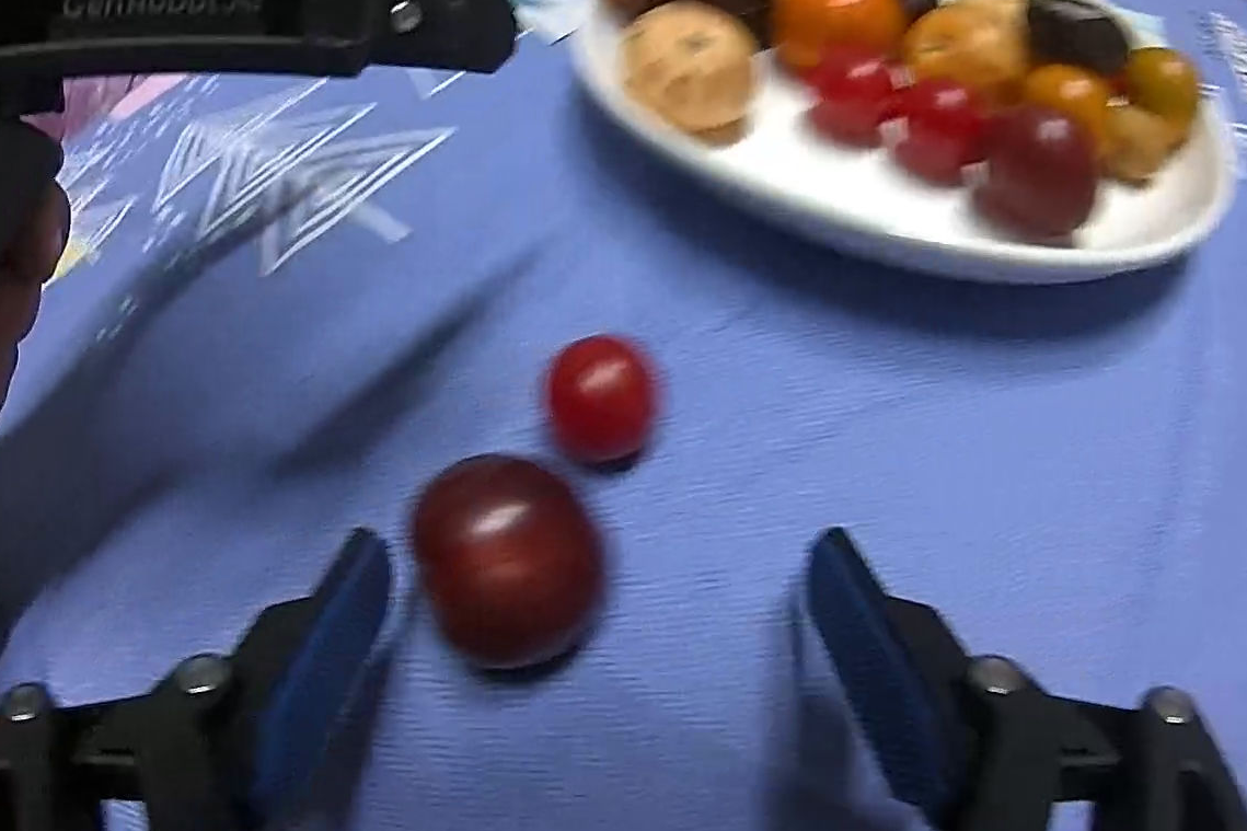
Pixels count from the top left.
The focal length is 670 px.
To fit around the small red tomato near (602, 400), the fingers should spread 2.5 cm.
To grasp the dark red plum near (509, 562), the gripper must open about 3.3 cm.
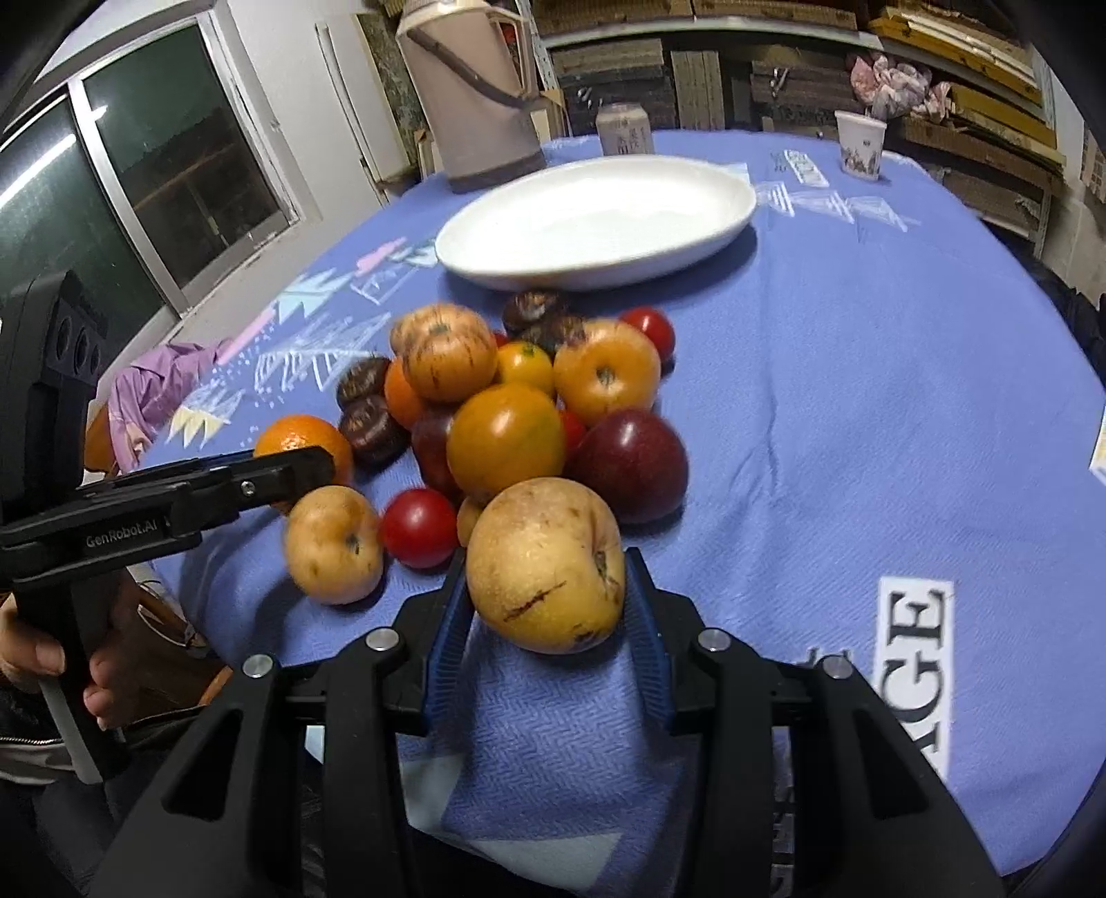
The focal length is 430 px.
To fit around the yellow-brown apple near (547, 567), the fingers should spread 4.1 cm.
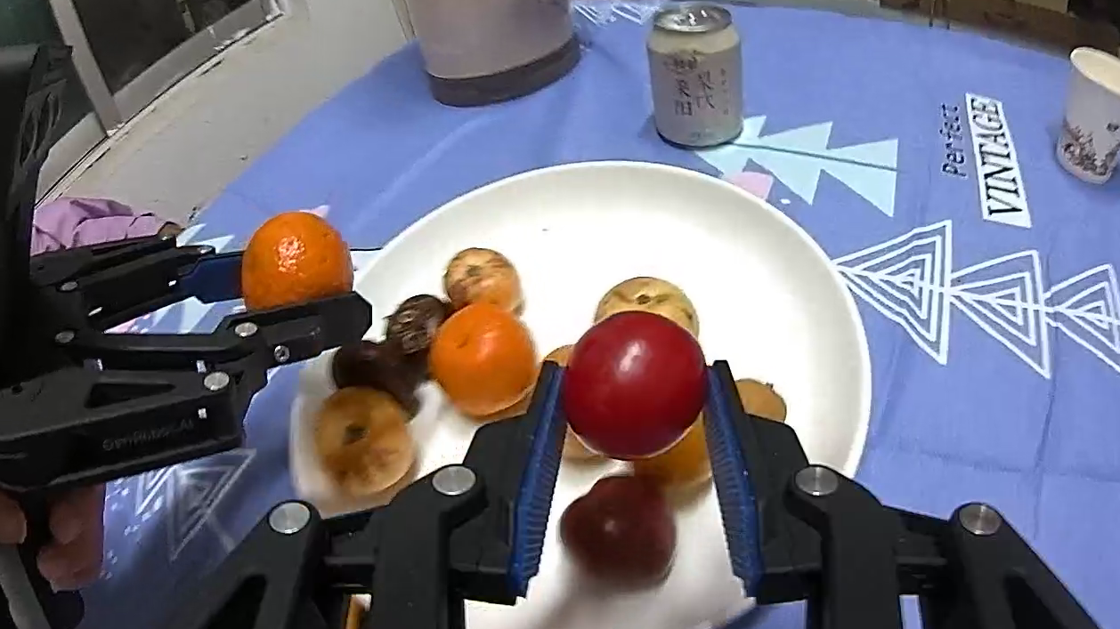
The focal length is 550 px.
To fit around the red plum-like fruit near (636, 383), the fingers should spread 3.0 cm.
